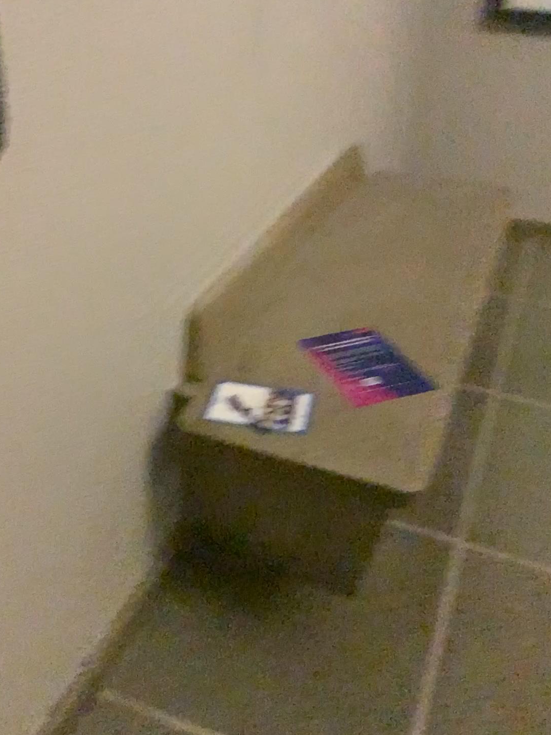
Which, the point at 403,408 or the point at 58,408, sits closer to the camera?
the point at 58,408

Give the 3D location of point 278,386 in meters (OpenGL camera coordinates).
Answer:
(0.01, -0.04, -1.68)

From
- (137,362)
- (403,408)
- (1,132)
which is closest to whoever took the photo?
(1,132)

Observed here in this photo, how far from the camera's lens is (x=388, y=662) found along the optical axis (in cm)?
167

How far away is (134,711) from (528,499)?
1126mm

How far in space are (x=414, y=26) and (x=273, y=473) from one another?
2.34 meters

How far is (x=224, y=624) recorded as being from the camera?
1.72 metres

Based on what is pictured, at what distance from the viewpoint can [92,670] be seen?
5.14 feet

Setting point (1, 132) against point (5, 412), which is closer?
point (1, 132)

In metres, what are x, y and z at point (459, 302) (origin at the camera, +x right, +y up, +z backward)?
(0.46, 0.16, -2.02)

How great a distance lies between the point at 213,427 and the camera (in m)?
1.55

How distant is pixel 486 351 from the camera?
2.72 metres

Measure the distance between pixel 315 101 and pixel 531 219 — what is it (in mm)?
1747

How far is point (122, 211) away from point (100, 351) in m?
0.24

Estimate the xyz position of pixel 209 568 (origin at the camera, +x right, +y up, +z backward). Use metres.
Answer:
(-0.15, -0.46, -1.85)

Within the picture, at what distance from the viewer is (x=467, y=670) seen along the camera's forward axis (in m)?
1.66

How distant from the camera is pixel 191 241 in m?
1.59

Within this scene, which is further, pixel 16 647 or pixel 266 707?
pixel 266 707

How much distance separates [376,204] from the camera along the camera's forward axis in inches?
103

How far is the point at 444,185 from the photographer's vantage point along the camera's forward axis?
2.76 meters

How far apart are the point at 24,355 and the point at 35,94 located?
1.17 ft

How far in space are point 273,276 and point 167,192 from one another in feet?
2.02

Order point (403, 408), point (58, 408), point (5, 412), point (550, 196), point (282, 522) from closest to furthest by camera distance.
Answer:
point (5, 412) → point (58, 408) → point (403, 408) → point (282, 522) → point (550, 196)
